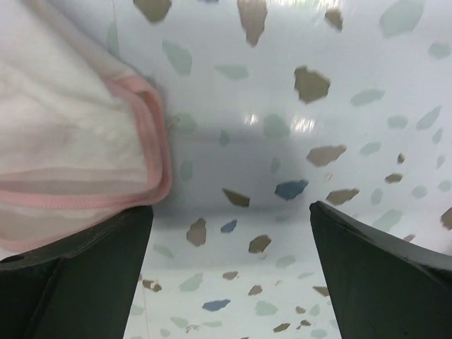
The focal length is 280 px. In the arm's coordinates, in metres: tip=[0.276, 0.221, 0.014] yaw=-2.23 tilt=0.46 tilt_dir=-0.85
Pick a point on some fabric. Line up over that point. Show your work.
Fabric: at (85, 153)
Spot straight below the gripper: (228, 201)
Offset right in the picture ≈ -0.066 m
Offset up in the picture ≈ 0.035 m
Picture right, in the arm's axes = (cos(yaw), sin(yaw)) = (cos(-2.23), sin(-2.23)) = (-0.612, -0.790)
Picture up, in the arm's axes = (-sin(yaw), cos(yaw)) = (0.790, -0.612)
Move = offset right * picture right + offset up * picture up = -0.066 * (-0.612, -0.790) + 0.035 * (0.790, -0.612) = (0.068, 0.031) m
Goal = tip + move = (0.276, 0.221) + (0.068, 0.031) = (0.344, 0.252) m
Length of the move = sqrt(0.068^2 + 0.031^2) = 0.075 m
Already lined up (within 0.02 m)? 0.075 >= 0.02, so no
